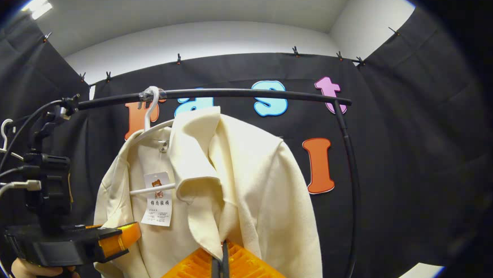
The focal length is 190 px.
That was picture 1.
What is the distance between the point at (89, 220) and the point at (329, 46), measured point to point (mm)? Around 3618 mm
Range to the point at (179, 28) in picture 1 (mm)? Around 2233 mm
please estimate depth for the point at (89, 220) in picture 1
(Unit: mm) Around 632 mm
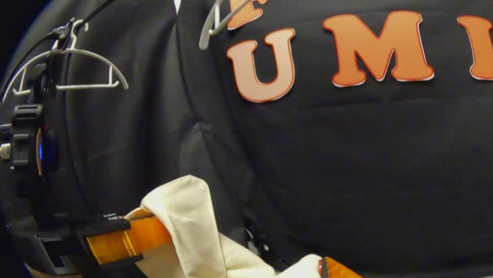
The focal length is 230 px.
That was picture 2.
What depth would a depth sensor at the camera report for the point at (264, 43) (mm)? Around 929 mm
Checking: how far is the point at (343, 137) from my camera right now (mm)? Around 799 mm
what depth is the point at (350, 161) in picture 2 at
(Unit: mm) Around 798 mm
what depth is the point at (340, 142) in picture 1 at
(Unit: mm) Around 980 mm
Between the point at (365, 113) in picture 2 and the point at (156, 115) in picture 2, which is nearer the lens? The point at (365, 113) in picture 2
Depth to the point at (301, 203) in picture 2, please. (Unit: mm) Around 960 mm
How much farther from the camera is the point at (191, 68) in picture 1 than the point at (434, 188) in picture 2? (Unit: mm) 559 mm
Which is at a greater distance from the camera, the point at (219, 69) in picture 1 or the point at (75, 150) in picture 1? The point at (219, 69) in picture 1
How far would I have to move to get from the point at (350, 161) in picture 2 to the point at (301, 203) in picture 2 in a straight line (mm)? Around 327 mm
